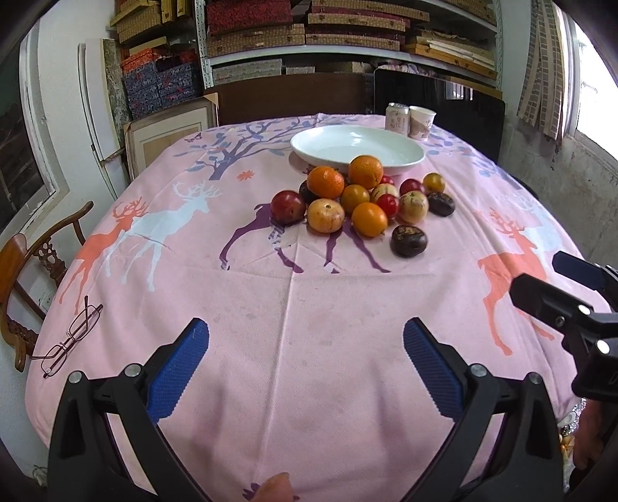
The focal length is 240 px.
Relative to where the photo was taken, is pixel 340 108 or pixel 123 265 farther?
pixel 340 108

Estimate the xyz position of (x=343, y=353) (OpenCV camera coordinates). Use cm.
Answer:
(2.8, 7.5, 16.6)

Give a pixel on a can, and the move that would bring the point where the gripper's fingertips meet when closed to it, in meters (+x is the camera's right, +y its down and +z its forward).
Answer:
(397, 118), offset (0.231, -0.375, 0.361)

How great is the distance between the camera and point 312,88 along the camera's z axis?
1.058 meters

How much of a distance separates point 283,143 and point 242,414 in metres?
0.508

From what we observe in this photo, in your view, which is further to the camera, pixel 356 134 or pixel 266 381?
pixel 356 134

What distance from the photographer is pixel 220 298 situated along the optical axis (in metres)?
0.206

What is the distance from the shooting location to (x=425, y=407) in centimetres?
12.5

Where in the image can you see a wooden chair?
[14,262]

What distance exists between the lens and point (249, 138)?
0.538m

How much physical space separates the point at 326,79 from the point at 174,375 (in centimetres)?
138.5

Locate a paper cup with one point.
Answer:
(422, 121)

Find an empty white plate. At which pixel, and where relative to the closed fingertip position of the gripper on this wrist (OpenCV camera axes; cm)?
(357, 148), offset (10.8, -25.5, 32.1)

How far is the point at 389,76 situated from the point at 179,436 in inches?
56.94

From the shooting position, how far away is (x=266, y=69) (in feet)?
3.328

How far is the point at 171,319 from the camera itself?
0.186m

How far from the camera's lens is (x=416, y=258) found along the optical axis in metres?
0.234

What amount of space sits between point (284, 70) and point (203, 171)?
1.084 meters

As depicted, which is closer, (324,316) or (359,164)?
(324,316)

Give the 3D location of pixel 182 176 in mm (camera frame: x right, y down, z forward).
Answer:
(-242, -154, 405)

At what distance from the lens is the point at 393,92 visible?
99.0cm
